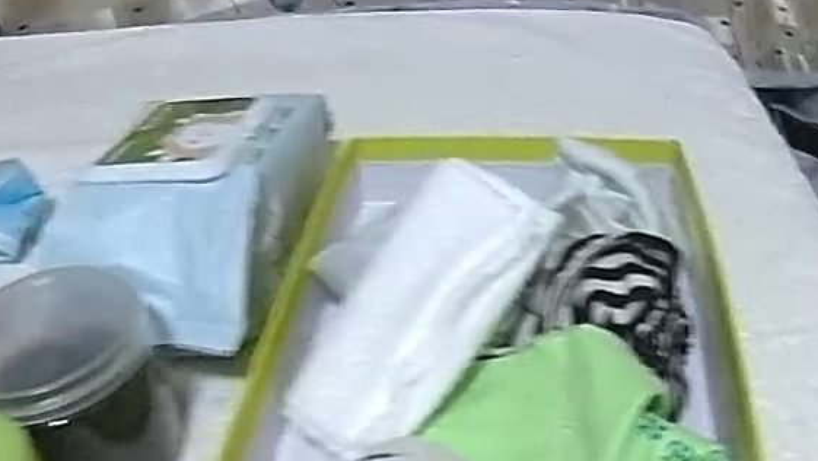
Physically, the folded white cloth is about 10.5 cm in length.
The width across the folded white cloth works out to 4.8 cm.
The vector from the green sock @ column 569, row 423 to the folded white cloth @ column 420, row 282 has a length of 6.5 cm.
